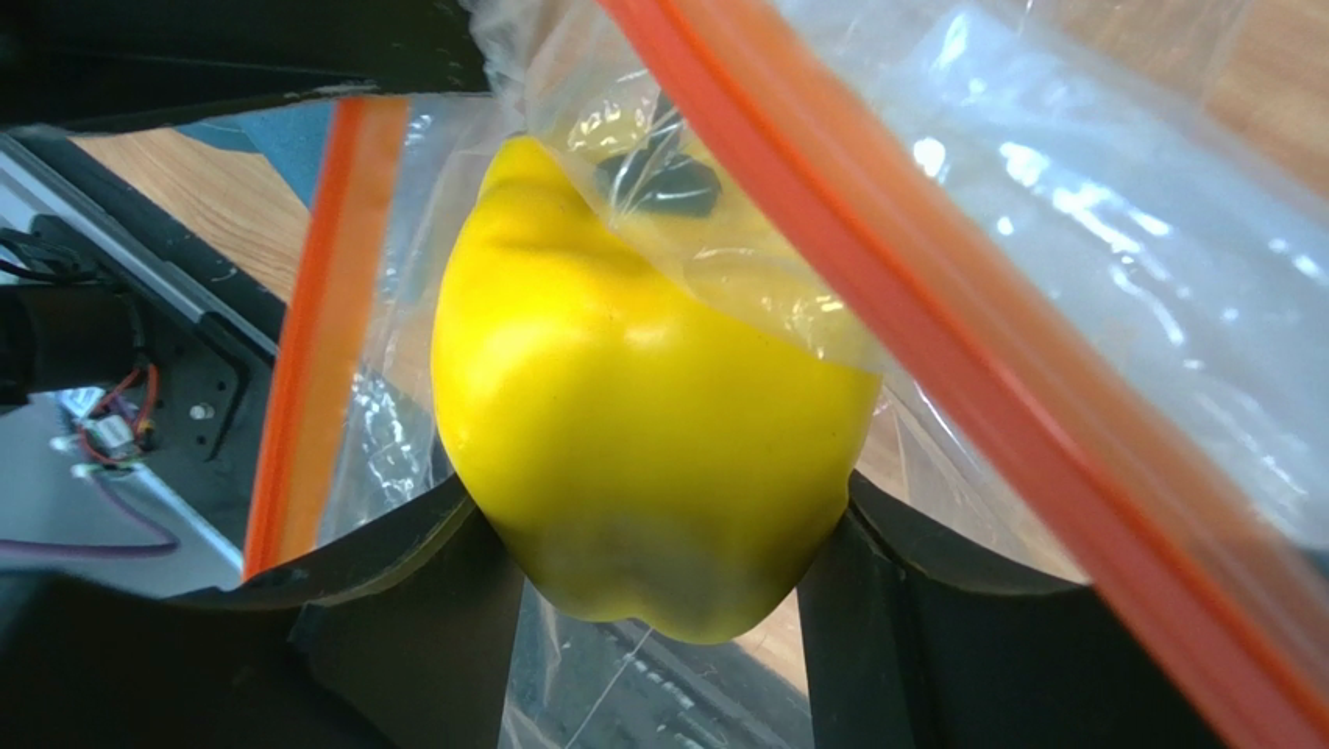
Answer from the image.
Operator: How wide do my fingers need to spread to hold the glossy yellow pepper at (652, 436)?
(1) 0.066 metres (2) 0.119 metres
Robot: 1
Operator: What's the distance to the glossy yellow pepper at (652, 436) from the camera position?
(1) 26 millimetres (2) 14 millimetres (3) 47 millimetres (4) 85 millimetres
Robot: 4
